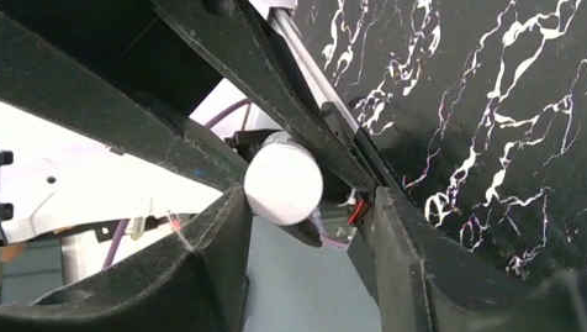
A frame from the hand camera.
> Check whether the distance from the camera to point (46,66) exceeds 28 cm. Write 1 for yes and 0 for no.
0
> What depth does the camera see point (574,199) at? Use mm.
Close to 347 mm.
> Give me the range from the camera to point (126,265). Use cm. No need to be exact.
Depth: 9 cm.
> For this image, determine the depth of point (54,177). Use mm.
465 mm or so.
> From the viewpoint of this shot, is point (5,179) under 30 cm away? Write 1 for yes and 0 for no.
0
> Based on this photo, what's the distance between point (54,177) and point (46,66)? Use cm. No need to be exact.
It comes to 35 cm.
